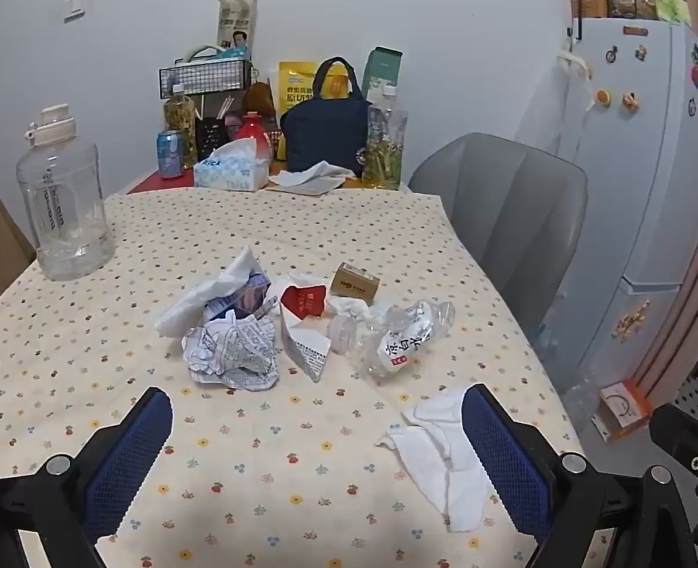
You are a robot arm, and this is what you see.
Please report the distance between the lens and point [191, 37]. (Unit: centimeters) No need to be exact. Leave out the unit.
Answer:
86
If you measured straight from point [257, 444] to point [609, 266] with a ruler, what would you get (centimeters)? No need to be exact. Leave out the unit.
Answer:
122
Tell me the distance from the viewpoint to point [282, 280]. (Unit: centimeters) No need to be exact. Leave out the unit.
Answer:
40
Checking: how far is point [191, 37] from point [305, 351] (centimeters)? No need to be exact. Leave out the unit.
Answer:
110
Out of point [257, 444] and point [608, 399], which one is the farther away?
Answer:
point [608, 399]
how far away is point [99, 265] from the camera in this shot
(Unit: centimeters) No need to be exact. Leave out the unit.
Answer:
40
How far off is point [609, 266] from whoever took this picture (centimeters)? No need to be exact. Leave out the unit.
Answer:
98
camera to point [305, 351] distance pls
(Unit: centimeters) No need to be exact. Leave out the unit.
Answer:
29
